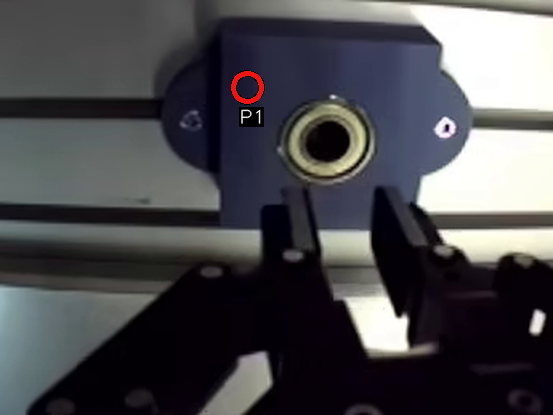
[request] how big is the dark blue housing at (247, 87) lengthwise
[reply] around 11.9 centimetres
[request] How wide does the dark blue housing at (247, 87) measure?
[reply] around 6.6 centimetres
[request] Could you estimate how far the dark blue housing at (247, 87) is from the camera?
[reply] around 20.4 centimetres
